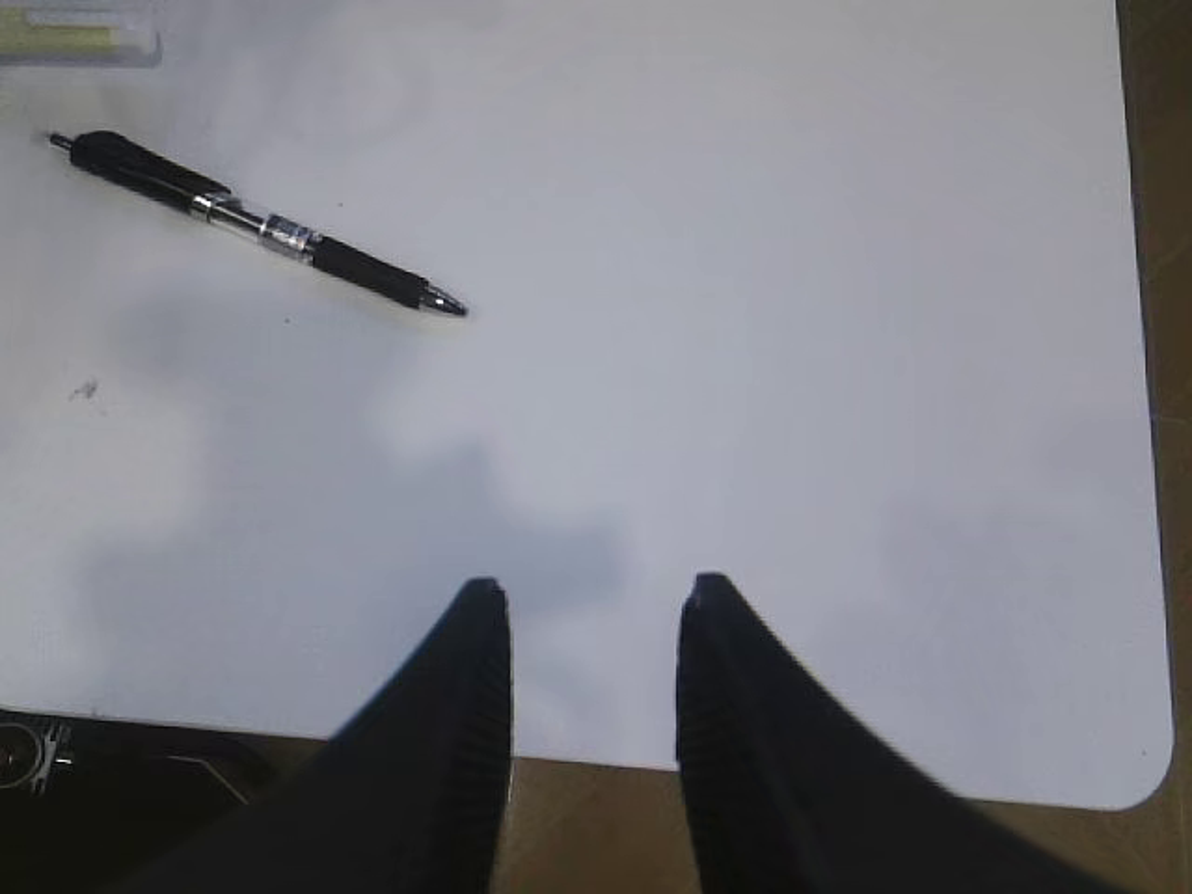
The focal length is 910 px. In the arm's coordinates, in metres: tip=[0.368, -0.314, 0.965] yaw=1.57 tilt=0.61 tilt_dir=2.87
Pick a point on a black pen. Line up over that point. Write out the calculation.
Black pen: pixel (108, 157)
Where the gripper would land: (475, 576)
Error right in the picture ≈ -0.121 m
Error up in the picture ≈ 0.138 m
Picture right, in the arm's axes = (cos(yaw), sin(yaw)) = (cos(1.57), sin(1.57)) = (0.001, 1.000)
Picture up, in the arm's axes = (-sin(yaw), cos(yaw)) = (-1.000, 0.001)
Move = error right · picture right + error up · picture up = -0.121 · (0.001, 1.000) + 0.138 · (-1.000, 0.001) = (-0.138, -0.121) m
Goal = tip + move = (0.368, -0.314) + (-0.138, -0.121) = (0.230, -0.435) m
Length of the move = √((-0.138)² + (-0.121)²) = 0.184 m
Lined up to begin with (within 0.02 m)? 0.184 ≥ 0.02, so no
